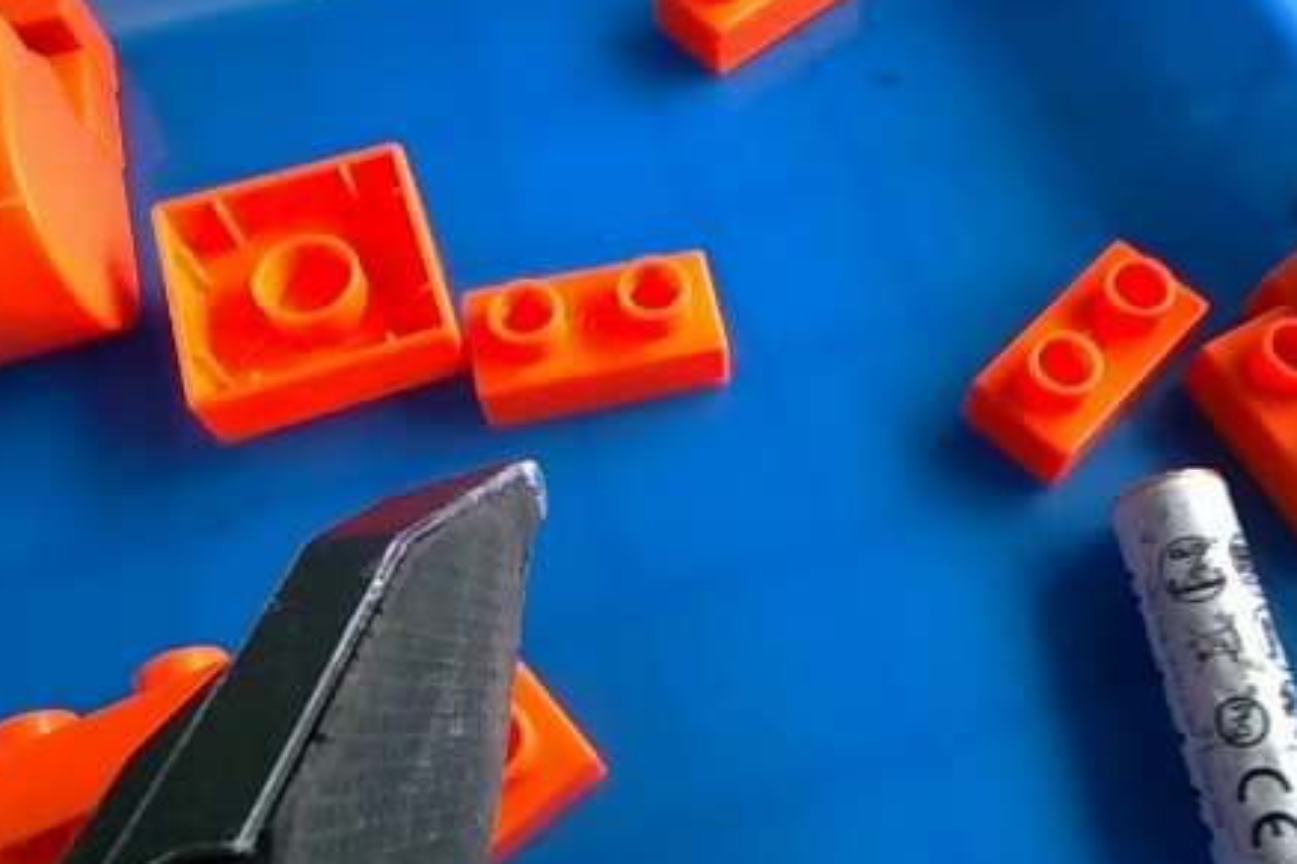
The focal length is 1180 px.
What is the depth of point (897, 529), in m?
0.147
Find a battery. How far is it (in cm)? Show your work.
Pixel: (1280, 835)
Edge pixels: (1171, 707), (1286, 668)
Span in pixels = √((1286 - 1171)² + (707 - 668)²) = 121 px
Real span ≈ 1.3 cm
Depth = focal length · real span / span in pixels = 1180 · 1.3 / 121 = 12.7 cm
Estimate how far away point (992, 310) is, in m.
0.163
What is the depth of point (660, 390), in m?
0.152
